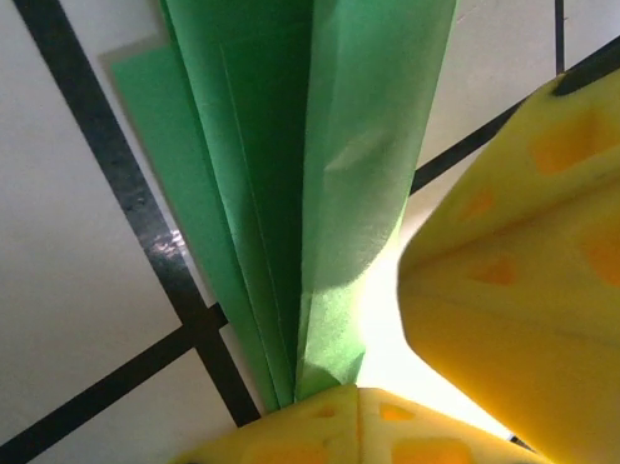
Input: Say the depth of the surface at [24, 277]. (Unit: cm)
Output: About 5.5 centimeters
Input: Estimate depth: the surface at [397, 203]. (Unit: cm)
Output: About 7.6 centimeters
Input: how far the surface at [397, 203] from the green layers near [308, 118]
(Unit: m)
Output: About 0.022 meters
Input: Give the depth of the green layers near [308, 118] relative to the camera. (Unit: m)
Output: About 0.062 meters
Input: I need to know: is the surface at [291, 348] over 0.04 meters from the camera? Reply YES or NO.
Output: YES
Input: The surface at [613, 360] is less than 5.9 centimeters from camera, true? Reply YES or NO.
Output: YES
